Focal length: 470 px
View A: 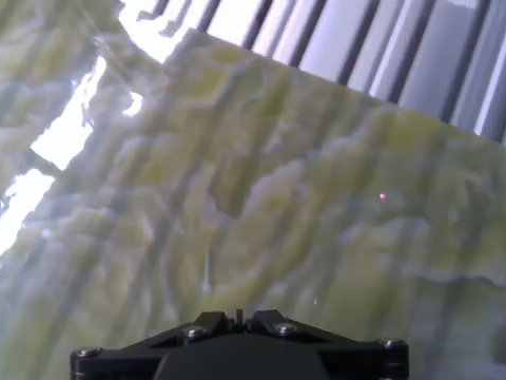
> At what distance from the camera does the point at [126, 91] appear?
~37.1 cm
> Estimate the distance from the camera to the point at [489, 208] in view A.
~33.4 cm
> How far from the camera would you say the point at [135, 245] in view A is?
~34.2 cm
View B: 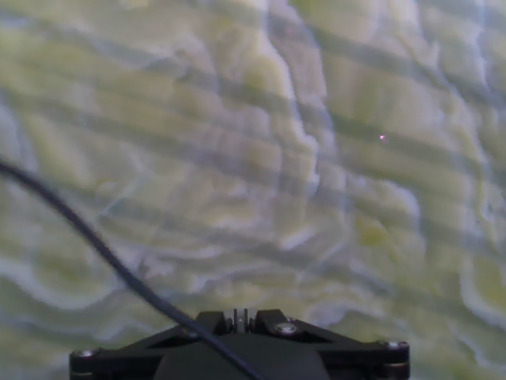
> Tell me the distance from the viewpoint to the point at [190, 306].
~26.7 cm
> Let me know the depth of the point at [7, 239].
~25.6 cm
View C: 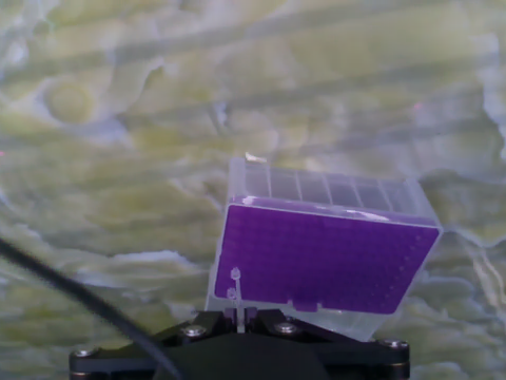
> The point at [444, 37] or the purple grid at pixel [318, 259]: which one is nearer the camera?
The point at [444, 37]
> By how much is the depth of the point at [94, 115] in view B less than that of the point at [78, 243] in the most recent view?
8.2 cm
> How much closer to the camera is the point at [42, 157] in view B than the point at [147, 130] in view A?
10.8 cm
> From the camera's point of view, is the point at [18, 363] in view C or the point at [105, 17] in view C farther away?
The point at [18, 363] in view C
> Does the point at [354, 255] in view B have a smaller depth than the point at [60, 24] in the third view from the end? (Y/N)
Y
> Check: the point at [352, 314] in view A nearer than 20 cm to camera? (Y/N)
N
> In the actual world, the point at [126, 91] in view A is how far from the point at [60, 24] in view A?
~8.4 cm
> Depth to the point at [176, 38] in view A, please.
~37.9 cm
